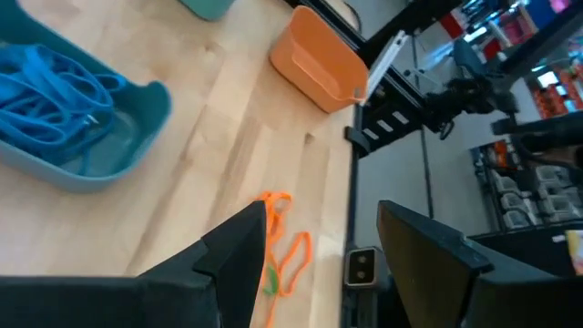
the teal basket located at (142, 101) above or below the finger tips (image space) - above
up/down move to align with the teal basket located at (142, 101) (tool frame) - 2.2 cm up
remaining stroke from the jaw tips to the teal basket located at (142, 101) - 16.2 cm
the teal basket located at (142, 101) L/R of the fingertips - left
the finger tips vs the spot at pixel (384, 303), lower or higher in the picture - higher
